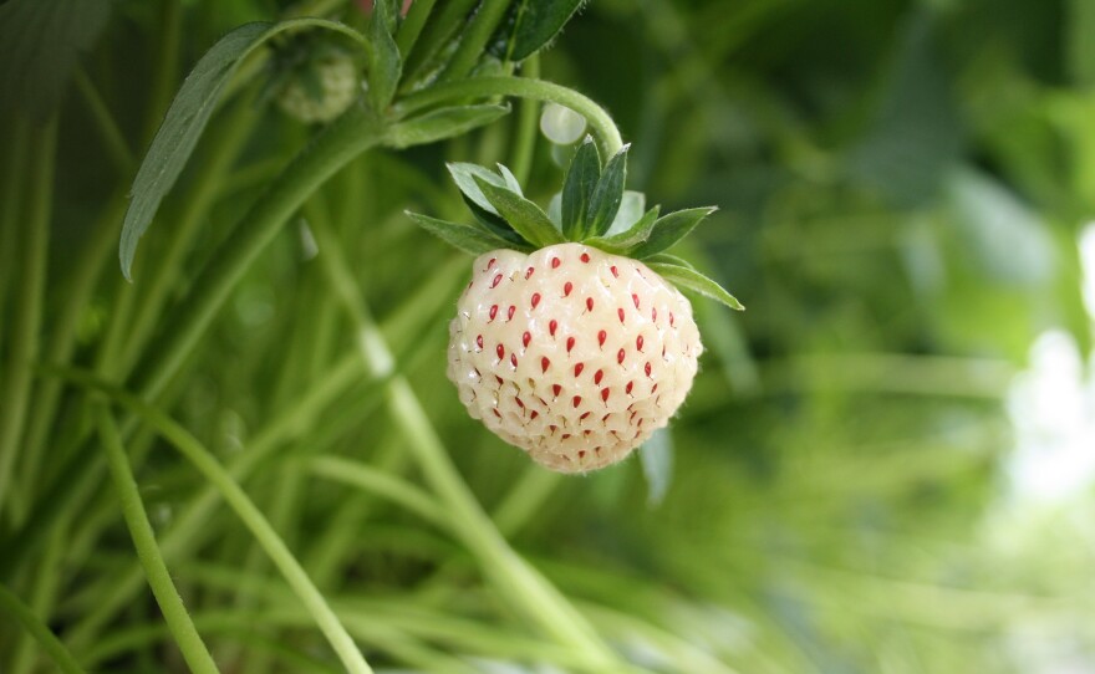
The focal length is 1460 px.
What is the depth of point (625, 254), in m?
0.143
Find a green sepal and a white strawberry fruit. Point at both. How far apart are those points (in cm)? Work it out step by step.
Green sepal: pixel (464, 235), depth ≈ 14.3 cm
White strawberry fruit: pixel (571, 315), depth ≈ 13.6 cm
Gap in the image plane ≈ 1.3 cm
Depth gap = 14.3 - 13.6 = 0.7 cm
Total distance = sqrt(gap in the image plane^2 + depth gap^2) = sqrt(1.3^2 + 0.7^2) = 1.5 cm
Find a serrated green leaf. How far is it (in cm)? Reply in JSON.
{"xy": [195, 121], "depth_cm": 13.4}
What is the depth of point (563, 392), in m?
0.137
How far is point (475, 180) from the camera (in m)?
0.138
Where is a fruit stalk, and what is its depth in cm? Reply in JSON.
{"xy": [520, 91], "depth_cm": 13.8}
